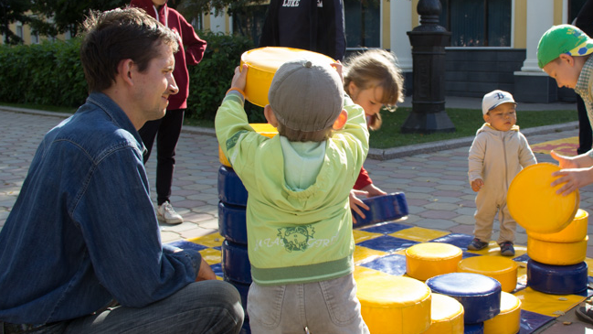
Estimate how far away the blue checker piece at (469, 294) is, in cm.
283.2
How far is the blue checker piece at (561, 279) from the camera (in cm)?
351.4
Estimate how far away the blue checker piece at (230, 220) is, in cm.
252.1
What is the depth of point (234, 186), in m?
2.508
